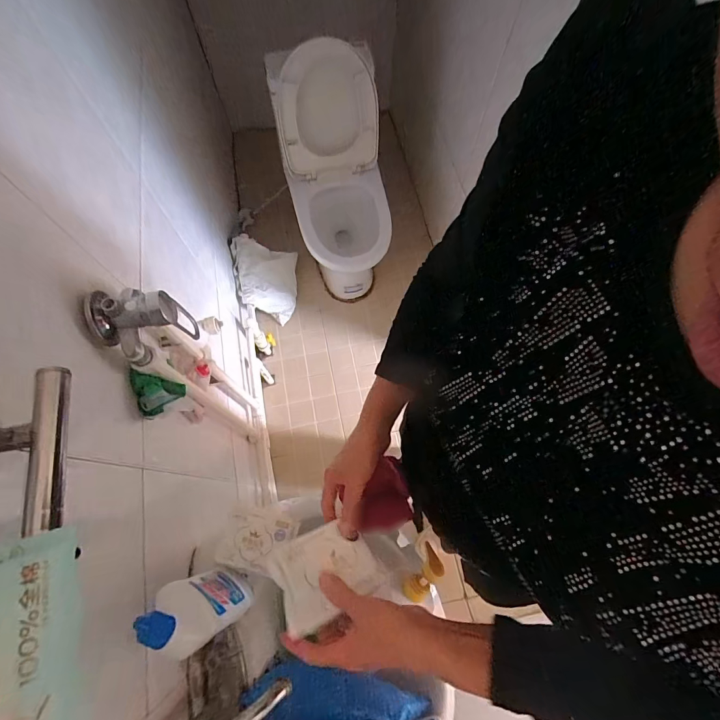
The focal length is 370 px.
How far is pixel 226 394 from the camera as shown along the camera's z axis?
1.101 m

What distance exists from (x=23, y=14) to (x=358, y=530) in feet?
2.794

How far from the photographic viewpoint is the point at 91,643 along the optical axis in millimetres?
403

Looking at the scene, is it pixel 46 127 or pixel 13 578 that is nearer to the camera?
pixel 13 578

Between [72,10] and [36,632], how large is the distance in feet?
2.571

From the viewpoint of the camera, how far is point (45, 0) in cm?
51.8

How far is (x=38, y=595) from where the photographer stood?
17.8cm

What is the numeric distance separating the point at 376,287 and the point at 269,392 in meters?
0.711

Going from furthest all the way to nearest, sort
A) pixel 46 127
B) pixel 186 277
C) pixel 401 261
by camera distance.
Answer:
pixel 401 261 → pixel 186 277 → pixel 46 127

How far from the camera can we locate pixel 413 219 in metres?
1.640

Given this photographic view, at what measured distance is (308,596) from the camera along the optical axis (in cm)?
40.4

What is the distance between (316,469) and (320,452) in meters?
0.067

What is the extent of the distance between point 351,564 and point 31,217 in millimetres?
562

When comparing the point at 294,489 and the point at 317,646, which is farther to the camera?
the point at 294,489

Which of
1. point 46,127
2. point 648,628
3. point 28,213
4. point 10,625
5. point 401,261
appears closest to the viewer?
point 10,625

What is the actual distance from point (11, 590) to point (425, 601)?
1.681 feet

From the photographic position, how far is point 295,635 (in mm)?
389

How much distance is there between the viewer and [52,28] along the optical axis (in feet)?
1.915

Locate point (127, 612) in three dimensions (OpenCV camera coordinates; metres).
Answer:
(-0.286, 0.311, 0.453)

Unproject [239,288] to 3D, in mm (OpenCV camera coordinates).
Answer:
(-472, -278, 1438)

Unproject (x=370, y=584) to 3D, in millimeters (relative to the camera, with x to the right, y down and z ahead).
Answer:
(12, 257, 420)

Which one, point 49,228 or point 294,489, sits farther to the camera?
point 294,489

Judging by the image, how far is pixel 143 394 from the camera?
22.22 inches
